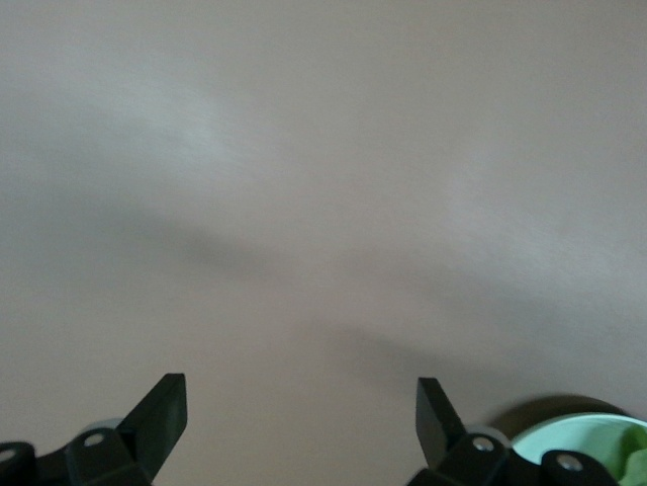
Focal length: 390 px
Is moving up or moving down in the wrist cam view what aims the gripper at the green plate at (565, 430)?
Options: down | up
Answer: down
If you want to line up with the green plate at (565, 430), is it a left or a right move?
Options: right | left
Answer: right
Along the approach axis only, how far from the fingertips to the green plate at (565, 430)?
Options: 17 in | 6 in | 12 in | 8 in
Answer: 6 in
